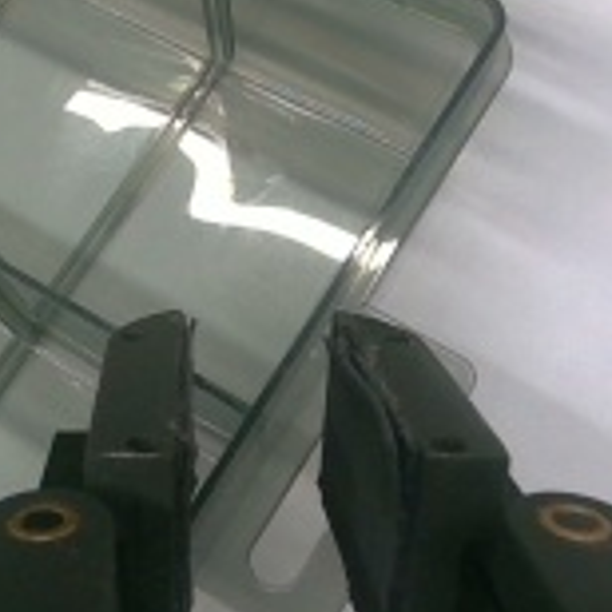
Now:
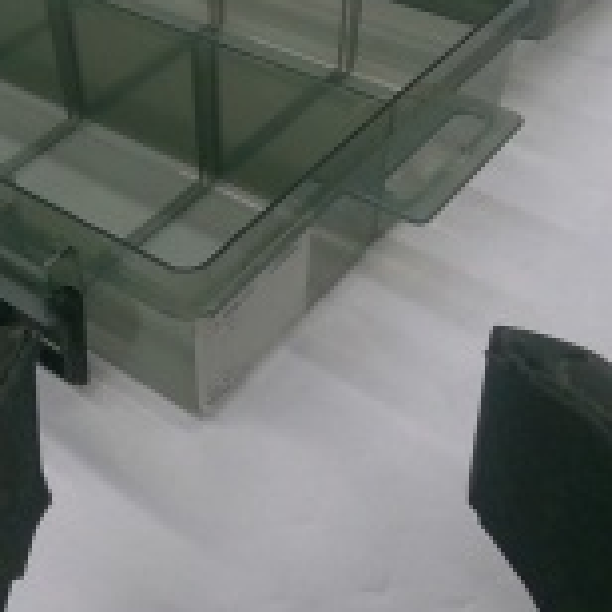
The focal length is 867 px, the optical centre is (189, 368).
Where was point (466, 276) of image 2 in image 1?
hidden
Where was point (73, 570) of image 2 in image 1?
out of view
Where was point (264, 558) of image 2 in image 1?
out of view
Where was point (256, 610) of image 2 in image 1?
out of view
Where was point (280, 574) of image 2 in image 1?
out of view
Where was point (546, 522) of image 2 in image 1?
on the gripper
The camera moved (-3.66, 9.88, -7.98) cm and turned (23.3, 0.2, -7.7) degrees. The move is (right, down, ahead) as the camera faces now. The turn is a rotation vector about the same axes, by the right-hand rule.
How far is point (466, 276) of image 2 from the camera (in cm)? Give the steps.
Same point in image 1: hidden, so can't triangulate
Depth: about 19.8 cm
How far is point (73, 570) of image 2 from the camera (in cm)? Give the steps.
Same point in image 1: out of view, so can't triangulate
Depth: about 15.8 cm
